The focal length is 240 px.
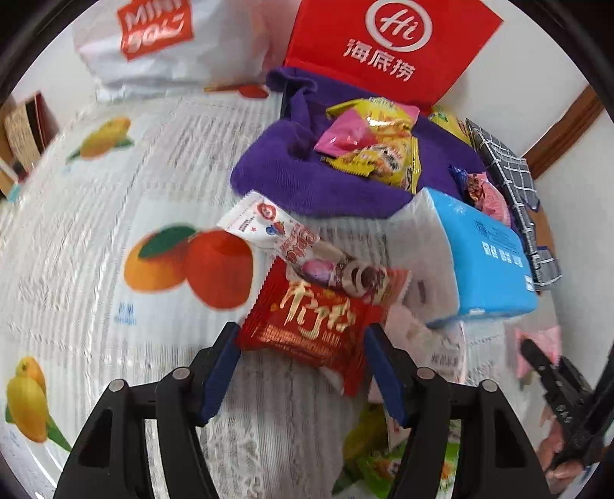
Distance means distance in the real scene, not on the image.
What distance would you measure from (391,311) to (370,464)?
0.092m

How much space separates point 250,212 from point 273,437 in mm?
129

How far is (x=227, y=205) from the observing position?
150 millimetres

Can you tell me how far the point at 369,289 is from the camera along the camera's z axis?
13.4 centimetres

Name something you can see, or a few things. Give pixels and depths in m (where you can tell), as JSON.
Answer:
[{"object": "purple cloth", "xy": [307, 177], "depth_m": 0.137}, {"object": "long white wafer wrapper", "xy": [283, 234], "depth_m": 0.135}, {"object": "red paper bag", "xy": [388, 46]}, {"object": "red snack packet", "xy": [315, 319], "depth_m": 0.113}]

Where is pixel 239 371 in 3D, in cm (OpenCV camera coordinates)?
(-3.3, 5.5, 11.2)

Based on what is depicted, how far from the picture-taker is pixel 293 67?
0.690 feet

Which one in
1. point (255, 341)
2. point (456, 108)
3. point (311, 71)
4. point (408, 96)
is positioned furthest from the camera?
point (456, 108)

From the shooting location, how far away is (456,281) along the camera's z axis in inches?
4.23

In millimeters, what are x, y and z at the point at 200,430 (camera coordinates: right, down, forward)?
(-53, 84, 92)

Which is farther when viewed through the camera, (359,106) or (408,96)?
(408,96)

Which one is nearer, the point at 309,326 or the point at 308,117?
the point at 309,326

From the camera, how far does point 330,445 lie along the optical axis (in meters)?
0.105

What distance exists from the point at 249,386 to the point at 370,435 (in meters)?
0.079

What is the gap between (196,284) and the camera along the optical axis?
12.4 centimetres

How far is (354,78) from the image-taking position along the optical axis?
23.0 cm

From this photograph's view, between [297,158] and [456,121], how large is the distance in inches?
15.25

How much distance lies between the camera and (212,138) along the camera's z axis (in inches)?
6.83
